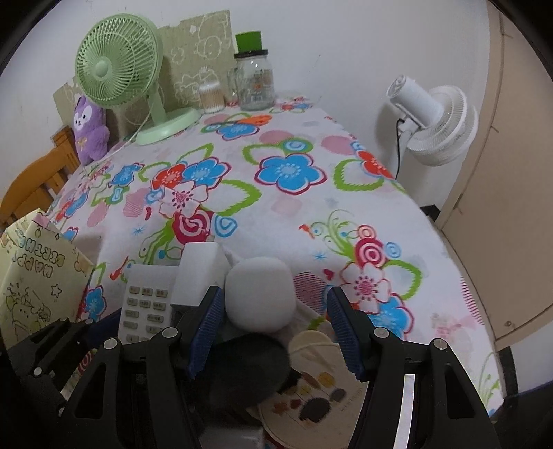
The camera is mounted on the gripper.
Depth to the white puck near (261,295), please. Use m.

0.119 metres.

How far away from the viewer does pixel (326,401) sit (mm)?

92 millimetres.

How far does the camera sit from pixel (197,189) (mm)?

235 millimetres.

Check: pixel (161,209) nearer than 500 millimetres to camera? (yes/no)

Yes.

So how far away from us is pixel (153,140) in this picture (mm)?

370 millimetres.

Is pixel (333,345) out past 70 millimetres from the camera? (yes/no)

Yes.

